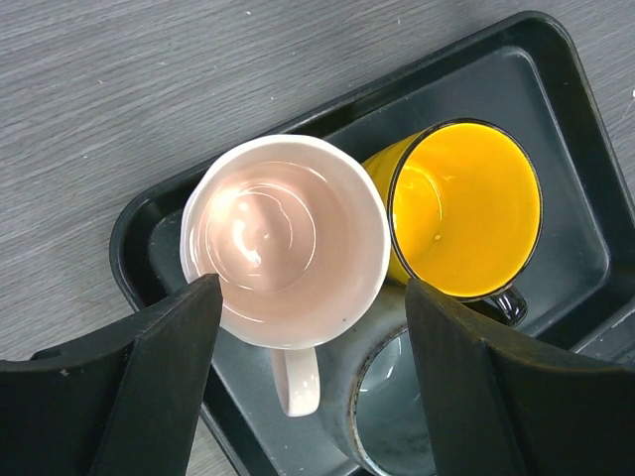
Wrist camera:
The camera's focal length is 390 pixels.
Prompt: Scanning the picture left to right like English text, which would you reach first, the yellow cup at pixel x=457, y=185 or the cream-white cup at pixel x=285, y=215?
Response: The cream-white cup.

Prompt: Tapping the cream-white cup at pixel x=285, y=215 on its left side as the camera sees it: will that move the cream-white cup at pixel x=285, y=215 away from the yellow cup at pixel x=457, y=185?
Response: No.

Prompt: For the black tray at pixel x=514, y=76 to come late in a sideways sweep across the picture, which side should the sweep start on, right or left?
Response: Left.

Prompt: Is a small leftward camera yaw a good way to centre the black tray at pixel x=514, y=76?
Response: No.

